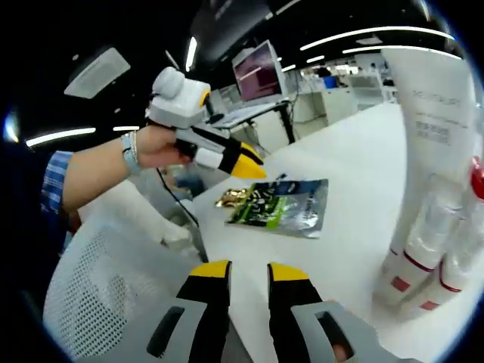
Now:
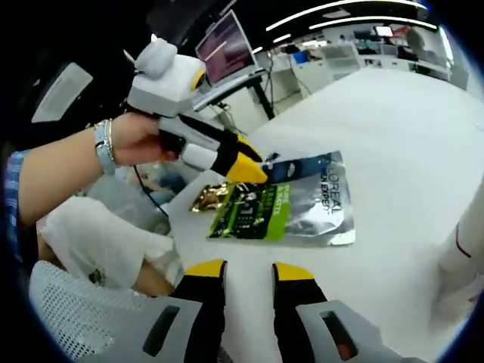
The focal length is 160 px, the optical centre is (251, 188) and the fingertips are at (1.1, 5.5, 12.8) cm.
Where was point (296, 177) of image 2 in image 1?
[293, 192]
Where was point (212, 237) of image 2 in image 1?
[230, 223]
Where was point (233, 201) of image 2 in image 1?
[247, 203]
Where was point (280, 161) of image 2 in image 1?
[286, 180]
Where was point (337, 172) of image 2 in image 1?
[322, 193]
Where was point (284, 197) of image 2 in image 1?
[283, 205]
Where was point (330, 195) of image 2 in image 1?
[311, 207]
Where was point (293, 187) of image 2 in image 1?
[289, 199]
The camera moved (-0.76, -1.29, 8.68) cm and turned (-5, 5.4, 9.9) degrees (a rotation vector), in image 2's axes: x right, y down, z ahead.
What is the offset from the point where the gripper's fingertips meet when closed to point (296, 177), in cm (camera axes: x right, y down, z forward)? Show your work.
Match in image 1: (293, 192)
Lens distortion: too large to triangulate
Estimated depth ≈ 18.6 cm
Right of the camera ≈ 5.4 cm
Down from the camera ≈ -1.3 cm
Offset = (right, down, depth) − fingertips = (5.4, -1.3, 18.6) − (1.1, 5.5, 12.8) = (4.3, -6.8, 5.8) cm
Between the fingers? no
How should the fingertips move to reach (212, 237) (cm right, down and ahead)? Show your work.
Match in image 1: (230, 223)
Lens distortion: too large to triangulate
Estimated depth ≈ 18.1 cm
Right of the camera ≈ -4.6 cm
Down from the camera ≈ 5.9 cm
Offset = (right, down, depth) − fingertips = (-4.6, 5.9, 18.1) − (1.1, 5.5, 12.8) = (-5.7, 0.4, 5.3) cm
Between the fingers? no
